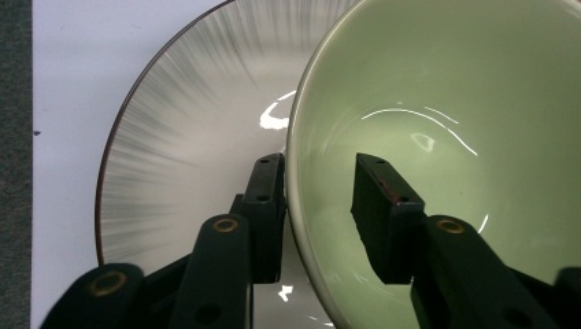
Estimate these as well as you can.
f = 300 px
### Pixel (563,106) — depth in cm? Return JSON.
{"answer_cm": 10.5}

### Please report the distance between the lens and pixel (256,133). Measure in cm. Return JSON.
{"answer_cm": 13.4}

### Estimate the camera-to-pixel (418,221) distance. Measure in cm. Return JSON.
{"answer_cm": 6.9}

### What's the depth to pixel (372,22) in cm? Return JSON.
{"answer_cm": 8.7}

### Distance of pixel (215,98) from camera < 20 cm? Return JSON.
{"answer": true}

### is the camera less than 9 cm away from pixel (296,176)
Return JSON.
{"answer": true}

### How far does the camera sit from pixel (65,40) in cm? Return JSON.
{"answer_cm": 13.2}

